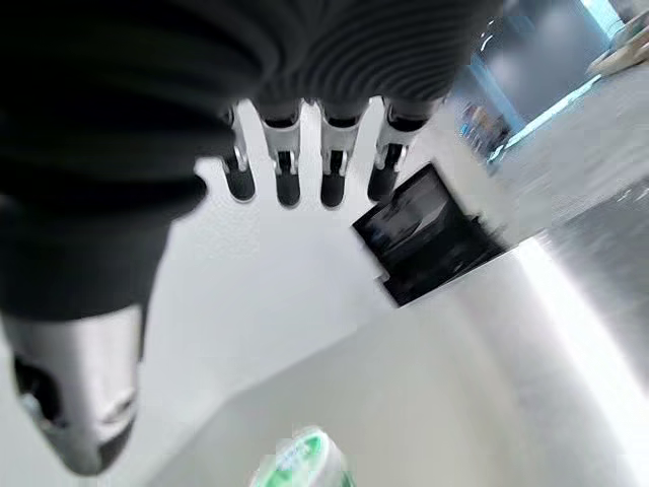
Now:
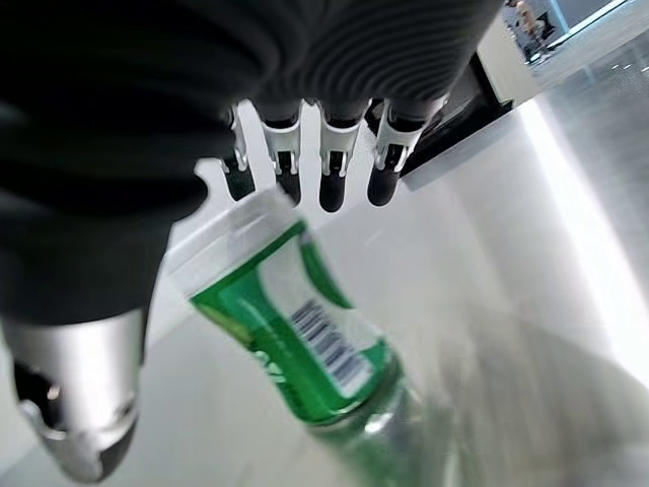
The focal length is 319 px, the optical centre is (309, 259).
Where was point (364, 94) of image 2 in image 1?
on the gripper
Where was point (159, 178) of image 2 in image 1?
on the gripper
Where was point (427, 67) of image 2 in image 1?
on the gripper
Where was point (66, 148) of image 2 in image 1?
on the gripper
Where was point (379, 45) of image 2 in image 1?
on the gripper
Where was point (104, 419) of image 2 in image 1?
on the gripper
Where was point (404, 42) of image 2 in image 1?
on the gripper
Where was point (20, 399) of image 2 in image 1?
on the gripper
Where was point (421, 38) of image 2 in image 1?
on the gripper
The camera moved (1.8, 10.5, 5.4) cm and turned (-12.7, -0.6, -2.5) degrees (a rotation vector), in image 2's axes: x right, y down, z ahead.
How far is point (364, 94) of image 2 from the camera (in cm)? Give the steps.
Match in image 1: it moves with the camera, so can't triangulate
Depth ≈ 8.2 cm
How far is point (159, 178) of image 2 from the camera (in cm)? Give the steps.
Match in image 1: it moves with the camera, so can't triangulate
Depth ≈ 5.5 cm
